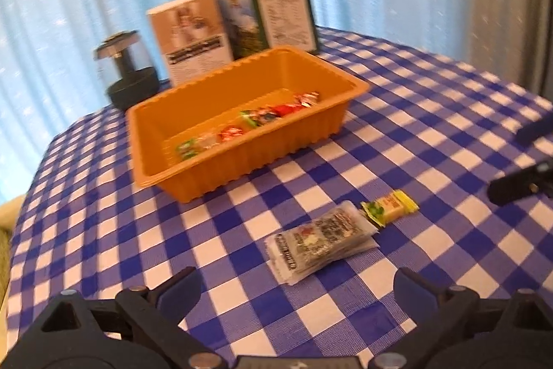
In the real world, how wide is the candy seen at column 394, row 205?
A. 2.4 centimeters
B. 3.5 centimeters
C. 5.3 centimeters
A
Give me the range from the camera to the candy seen at column 394, row 205.
A. 78.3 centimeters
B. 46.2 centimeters
C. 27.2 centimeters
D. 16.1 centimeters
C
